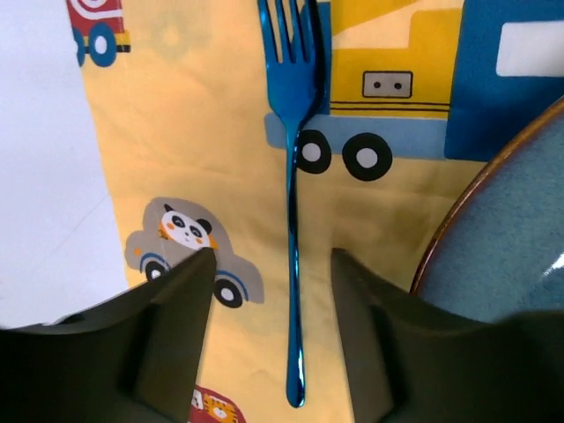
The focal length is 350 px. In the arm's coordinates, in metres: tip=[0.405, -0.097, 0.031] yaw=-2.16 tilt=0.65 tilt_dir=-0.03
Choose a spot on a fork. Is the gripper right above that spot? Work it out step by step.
Fork: at (293, 264)
Going straight down, the gripper lands at: (279, 245)
Error right in the picture ~ 0.007 m
Error up in the picture ~ -0.007 m
Picture right, in the arm's axes = (cos(yaw), sin(yaw)) = (cos(-2.16), sin(-2.16)) = (-0.556, -0.831)
Picture up, in the arm's axes = (-sin(yaw), cos(yaw)) = (0.831, -0.556)
Move = error right * picture right + error up * picture up = 0.007 * (-0.556, -0.831) + (-0.007) * (0.831, -0.556) = (-0.010, -0.002) m
Goal = tip + move = (0.405, -0.097) + (-0.010, -0.002) = (0.395, -0.099) m
Distance to move = sqrt((-0.010)**2 + (-0.002)**2) = 0.010 m
Lined up (within 0.02 m)? 0.010 < 0.02, so yes
